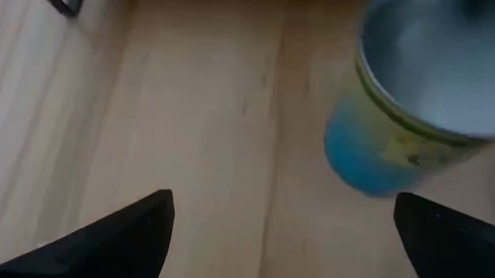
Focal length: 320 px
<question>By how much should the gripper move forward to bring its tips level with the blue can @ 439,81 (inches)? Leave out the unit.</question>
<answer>0.2</answer>
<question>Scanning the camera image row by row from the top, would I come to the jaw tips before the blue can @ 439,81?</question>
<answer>no</answer>
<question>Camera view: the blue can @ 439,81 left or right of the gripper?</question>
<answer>right</answer>
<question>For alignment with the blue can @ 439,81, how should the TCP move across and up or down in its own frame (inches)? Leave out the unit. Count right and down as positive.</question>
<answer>[1.8, -1.7]</answer>
